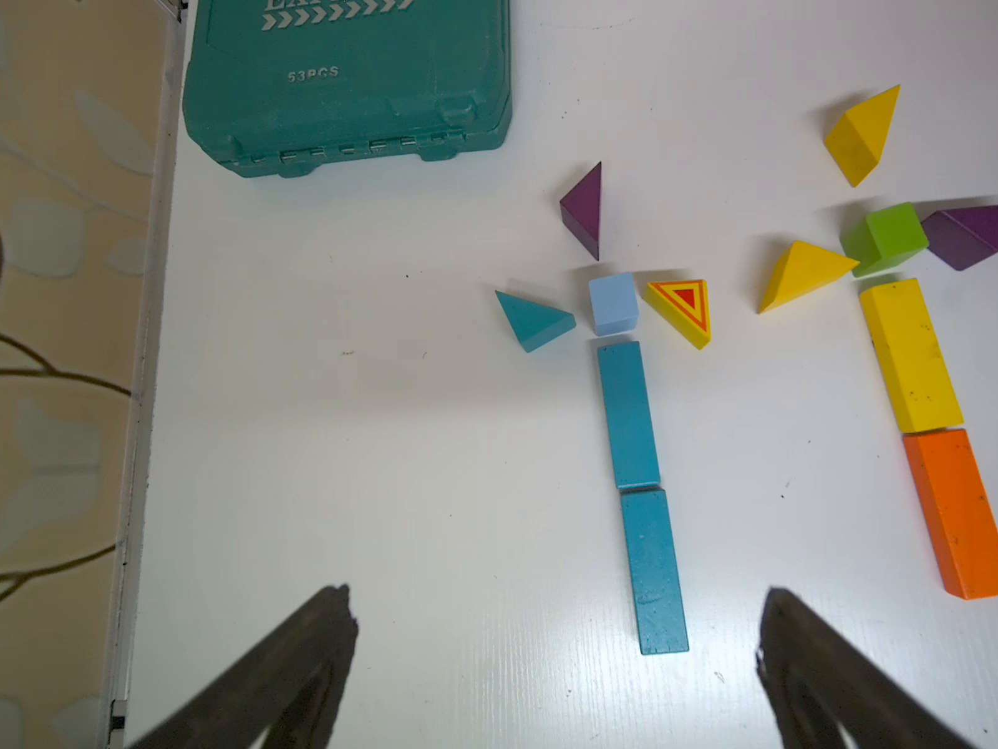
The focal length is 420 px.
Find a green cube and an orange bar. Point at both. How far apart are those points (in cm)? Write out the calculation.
Green cube: at (887, 240), depth ≈ 26.2 cm
Orange bar: at (970, 555), depth ≈ 24.4 cm
Offset across the image ≈ 18.1 cm
Depth offset = 26.2 − 24.4 = 1.8 cm
Straight-line distance = √(offset across the image² + depth offset²) = √(18.1² + 1.8²) = 18.2 cm
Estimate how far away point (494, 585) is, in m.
0.283
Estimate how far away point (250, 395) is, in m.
0.327
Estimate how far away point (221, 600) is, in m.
0.304
